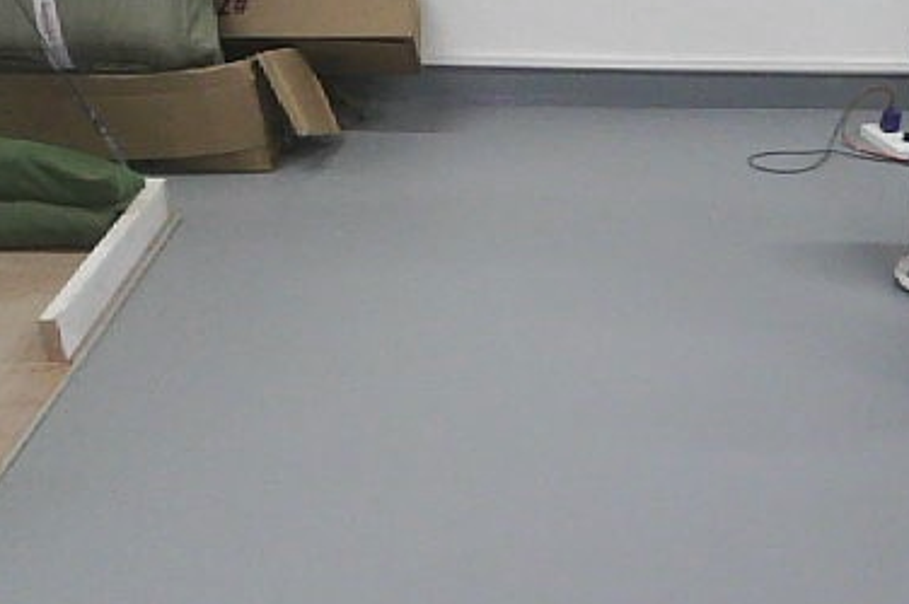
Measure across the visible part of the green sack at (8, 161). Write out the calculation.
Real size ≈ 11.5 cm
Opposite edges: (7, 199), (9, 139)
Apparent size = √((9 - 7)² + (199 - 139)²) = 60 px
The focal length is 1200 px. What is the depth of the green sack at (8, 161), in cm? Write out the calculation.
Distance from the camera = focal length × real size / apparent size = 1200 × 11.5 / 60 = 230.0 cm
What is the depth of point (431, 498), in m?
1.68
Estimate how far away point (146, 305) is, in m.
2.18
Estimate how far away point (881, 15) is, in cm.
314.4
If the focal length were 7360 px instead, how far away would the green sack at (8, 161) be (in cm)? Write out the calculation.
Distance from the camera = focal length × real size / apparent size = 7360 × 11.5 / 60 = 1410.7 cm
